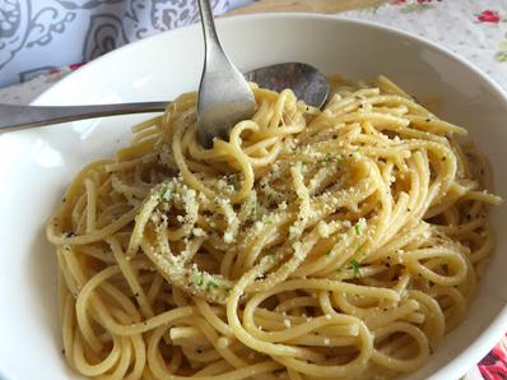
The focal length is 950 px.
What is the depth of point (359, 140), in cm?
40.4
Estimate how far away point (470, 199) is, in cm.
40.8
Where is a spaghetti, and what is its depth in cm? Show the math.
Pixel: (273, 253)
Edges: (63, 302), (498, 199)
Apparent size = √((498 − 63)² + (302 − 199)²) = 447 px
Actual size ≈ 18.0 cm
Distance from the camera = focal length × actual size / apparent size = 950 × 18.0 / 447 = 38.3 cm
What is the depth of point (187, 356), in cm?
37.5
